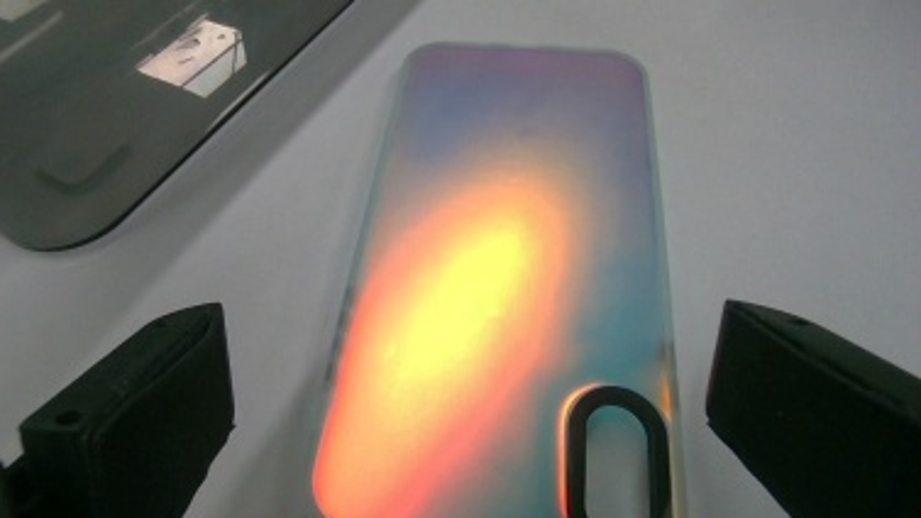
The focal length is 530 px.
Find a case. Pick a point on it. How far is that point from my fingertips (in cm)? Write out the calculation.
Where the fingertips would meet: at (456, 328), depth ~ 11.4 cm
Case: at (502, 426), depth ~ 11.5 cm
Ahead = object depth - fingertip depth = 11.5 - 11.4 = 0.1 cm
Right of the fingertips ~ 1.0 cm
Down from the fingertips ~ 2.1 cm
Straight-line distance = sqrt(ahead**2 + right**2 + down**2) = sqrt(0.1**2 + 1.0**2 + 2.1**2) = 2.3 cm
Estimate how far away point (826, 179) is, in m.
0.148
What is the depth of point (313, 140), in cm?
16.1
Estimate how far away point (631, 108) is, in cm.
16.0
